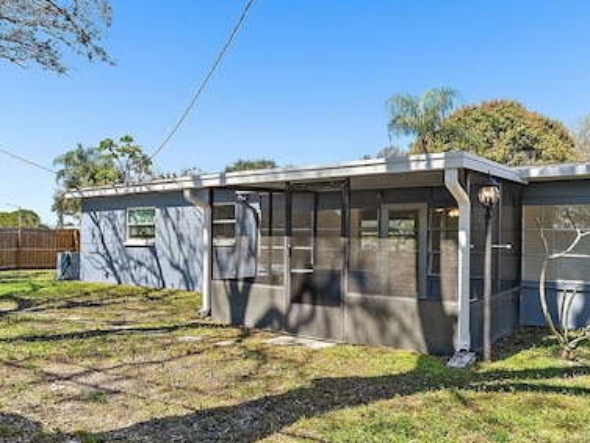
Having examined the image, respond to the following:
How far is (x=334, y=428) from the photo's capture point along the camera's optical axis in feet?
12.4

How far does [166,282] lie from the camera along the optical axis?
13.1 m

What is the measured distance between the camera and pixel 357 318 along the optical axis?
6.85 metres

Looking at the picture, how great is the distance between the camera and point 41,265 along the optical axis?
748 inches

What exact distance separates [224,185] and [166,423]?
4594mm

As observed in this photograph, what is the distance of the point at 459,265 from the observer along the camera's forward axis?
6013 millimetres

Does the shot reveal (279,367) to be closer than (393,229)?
Yes

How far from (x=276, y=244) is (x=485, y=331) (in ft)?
11.0

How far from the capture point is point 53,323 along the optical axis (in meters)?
8.14

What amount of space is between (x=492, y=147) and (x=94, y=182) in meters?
18.4

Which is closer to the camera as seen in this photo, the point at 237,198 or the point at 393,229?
the point at 393,229

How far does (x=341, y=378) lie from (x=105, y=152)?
65.0 feet

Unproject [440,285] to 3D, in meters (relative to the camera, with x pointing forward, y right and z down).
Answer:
(6.34, 1.85, 0.82)

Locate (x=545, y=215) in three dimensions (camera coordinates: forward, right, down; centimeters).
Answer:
(827, 414, -9)

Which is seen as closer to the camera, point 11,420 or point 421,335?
point 11,420

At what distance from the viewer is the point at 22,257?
18.4m

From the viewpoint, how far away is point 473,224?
6.36 meters

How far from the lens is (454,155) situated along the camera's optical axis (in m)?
5.64

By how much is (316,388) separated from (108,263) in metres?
11.1

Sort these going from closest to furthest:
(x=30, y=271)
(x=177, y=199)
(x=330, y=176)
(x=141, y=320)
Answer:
(x=330, y=176) < (x=141, y=320) < (x=177, y=199) < (x=30, y=271)

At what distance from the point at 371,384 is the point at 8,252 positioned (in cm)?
1716

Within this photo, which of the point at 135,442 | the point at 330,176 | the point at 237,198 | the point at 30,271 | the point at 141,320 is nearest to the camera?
the point at 135,442

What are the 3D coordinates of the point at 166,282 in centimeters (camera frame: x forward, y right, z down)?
(1306, -333, 161)
